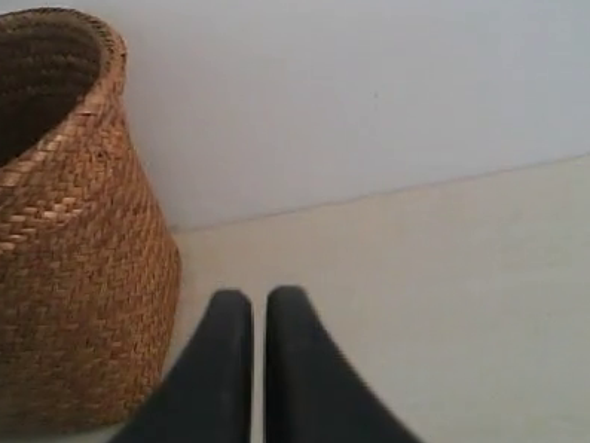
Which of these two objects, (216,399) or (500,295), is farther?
(500,295)

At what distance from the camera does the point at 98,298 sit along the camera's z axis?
464 mm

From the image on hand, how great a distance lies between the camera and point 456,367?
0.493 m

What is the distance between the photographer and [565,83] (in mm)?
569

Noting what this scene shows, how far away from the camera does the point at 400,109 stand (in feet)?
1.921

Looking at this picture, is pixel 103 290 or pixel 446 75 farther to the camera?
pixel 446 75

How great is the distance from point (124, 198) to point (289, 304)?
1.238ft

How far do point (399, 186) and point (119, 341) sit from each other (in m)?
0.275

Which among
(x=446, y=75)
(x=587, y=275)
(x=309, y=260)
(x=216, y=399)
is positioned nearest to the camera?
(x=216, y=399)

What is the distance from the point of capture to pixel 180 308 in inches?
23.77

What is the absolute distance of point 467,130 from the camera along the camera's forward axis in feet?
1.962

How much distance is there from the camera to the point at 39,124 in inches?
23.68

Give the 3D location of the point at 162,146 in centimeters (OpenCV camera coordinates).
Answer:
(-11.1, -6.3, 61.0)

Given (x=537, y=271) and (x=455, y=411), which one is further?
(x=537, y=271)

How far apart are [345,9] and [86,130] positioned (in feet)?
0.745

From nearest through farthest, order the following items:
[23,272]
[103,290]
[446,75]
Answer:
[23,272] < [103,290] < [446,75]

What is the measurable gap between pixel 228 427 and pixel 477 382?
1.399 ft

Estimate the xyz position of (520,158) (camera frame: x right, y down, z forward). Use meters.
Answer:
(0.187, -0.053, 0.616)

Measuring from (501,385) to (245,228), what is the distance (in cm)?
27.3

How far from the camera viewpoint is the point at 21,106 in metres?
0.594

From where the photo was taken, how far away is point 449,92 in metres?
0.575

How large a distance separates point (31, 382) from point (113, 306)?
6.9cm

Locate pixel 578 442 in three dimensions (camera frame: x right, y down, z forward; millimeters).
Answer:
(157, 121, 434)
